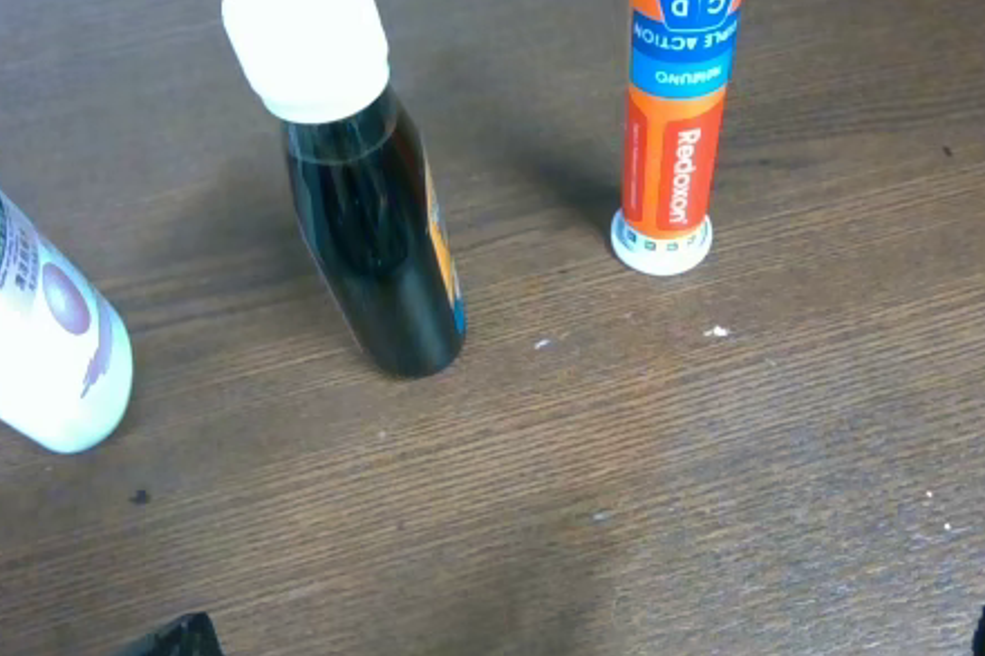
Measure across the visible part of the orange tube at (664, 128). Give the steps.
Actual size ≈ 2.7 cm
Edge pixels: (626, 126), (720, 133)
Apparent size = √((720 - 626)² + (133 - 126)²) = 94 px
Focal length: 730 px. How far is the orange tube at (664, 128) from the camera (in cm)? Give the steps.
Distance = focal length · actual size / apparent size = 730 · 2.7 / 94 = 21.0 cm
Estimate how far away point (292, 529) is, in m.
0.206
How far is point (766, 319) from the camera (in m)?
0.236
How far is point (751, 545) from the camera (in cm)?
19.8
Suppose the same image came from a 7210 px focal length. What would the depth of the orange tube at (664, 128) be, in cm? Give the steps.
Distance = focal length · actual size / apparent size = 7210 · 2.7 / 94 = 207.1 cm
